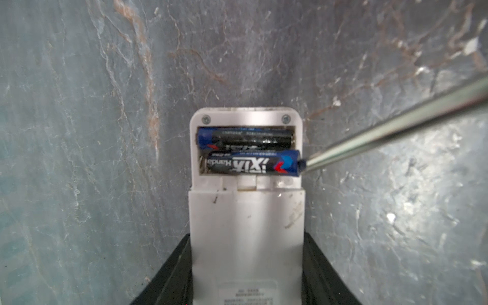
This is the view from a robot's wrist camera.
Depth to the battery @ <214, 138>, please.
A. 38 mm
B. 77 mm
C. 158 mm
B.
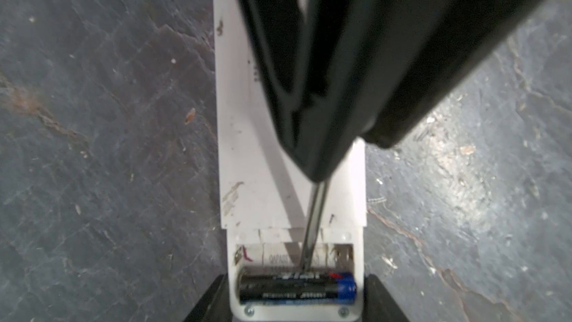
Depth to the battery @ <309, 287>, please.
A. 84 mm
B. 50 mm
A.
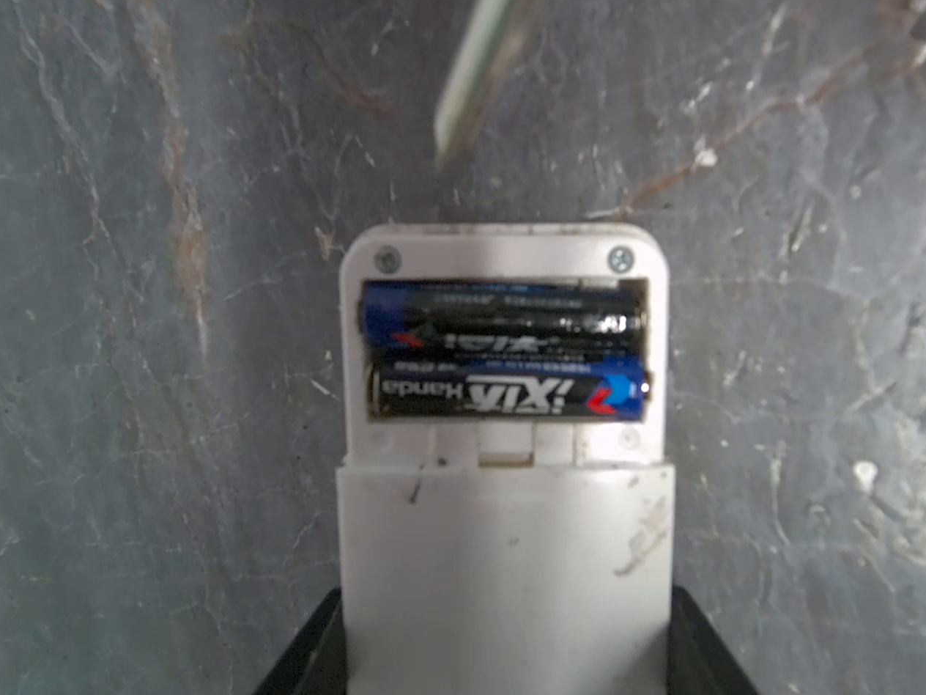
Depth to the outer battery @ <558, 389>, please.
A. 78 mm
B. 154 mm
A.
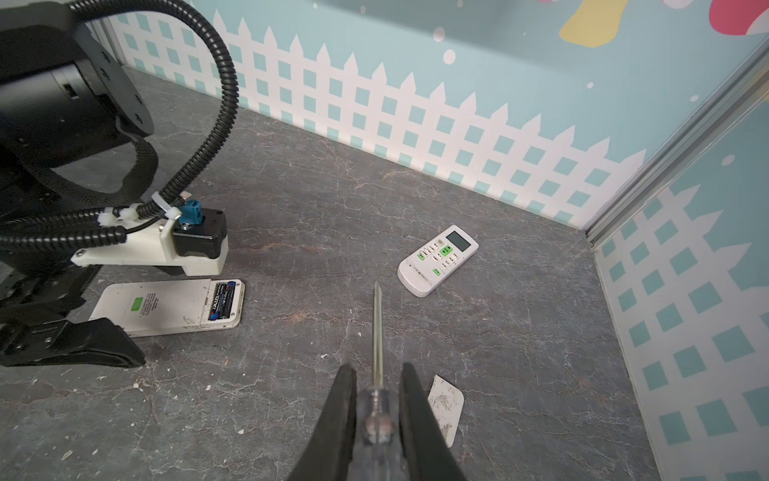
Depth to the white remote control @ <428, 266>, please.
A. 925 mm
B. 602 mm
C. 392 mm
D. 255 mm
C.
